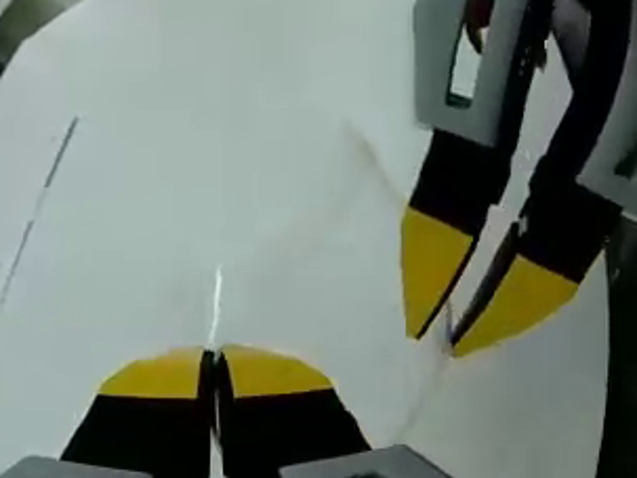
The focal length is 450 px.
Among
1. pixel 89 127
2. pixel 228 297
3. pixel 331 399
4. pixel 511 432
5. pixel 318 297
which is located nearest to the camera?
pixel 331 399

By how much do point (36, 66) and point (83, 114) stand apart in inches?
17.35

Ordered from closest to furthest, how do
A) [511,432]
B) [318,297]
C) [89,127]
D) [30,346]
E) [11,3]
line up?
1. [511,432]
2. [318,297]
3. [30,346]
4. [89,127]
5. [11,3]

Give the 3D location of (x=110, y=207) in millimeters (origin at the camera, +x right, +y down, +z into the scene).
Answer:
(-209, -28, 416)

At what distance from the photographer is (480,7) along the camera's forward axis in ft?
0.30

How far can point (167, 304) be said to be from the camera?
32.9cm

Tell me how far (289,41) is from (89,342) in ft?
1.10

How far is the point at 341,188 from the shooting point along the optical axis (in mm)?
303

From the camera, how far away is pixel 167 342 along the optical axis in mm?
314

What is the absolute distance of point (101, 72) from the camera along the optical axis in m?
0.58

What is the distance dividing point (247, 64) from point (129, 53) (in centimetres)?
26.7

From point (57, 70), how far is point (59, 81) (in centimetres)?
6.6

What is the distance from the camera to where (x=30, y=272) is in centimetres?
43.9

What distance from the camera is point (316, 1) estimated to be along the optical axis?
0.40m

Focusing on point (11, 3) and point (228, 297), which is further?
point (11, 3)

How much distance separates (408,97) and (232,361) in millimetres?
253

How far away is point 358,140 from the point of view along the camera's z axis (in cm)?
31.3

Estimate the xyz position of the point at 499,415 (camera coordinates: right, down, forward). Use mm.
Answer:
(96, 92, 202)

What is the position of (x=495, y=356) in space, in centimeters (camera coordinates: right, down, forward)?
(9.4, 6.4, 21.6)

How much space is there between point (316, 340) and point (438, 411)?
3.44 inches

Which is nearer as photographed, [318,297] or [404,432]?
[404,432]

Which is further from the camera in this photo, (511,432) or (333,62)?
(333,62)

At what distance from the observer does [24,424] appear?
33.8 cm
